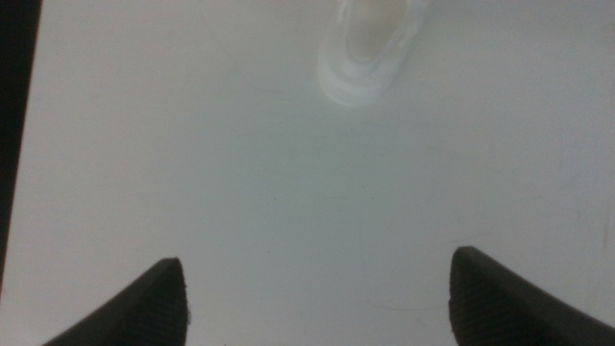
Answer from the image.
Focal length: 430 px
the table at column 27, row 144 range from camera (cm): 27.3
the spot at pixel column 381, row 304 depth estimate (cm): 26.7
3D distance between the spot at pixel column 381, row 304 and the table at column 27, row 144 (cm): 24.1
the spot at pixel column 520, row 49 z-depth (cm): 27.1
depth at the spot at pixel column 431, row 55 (cm): 27.2
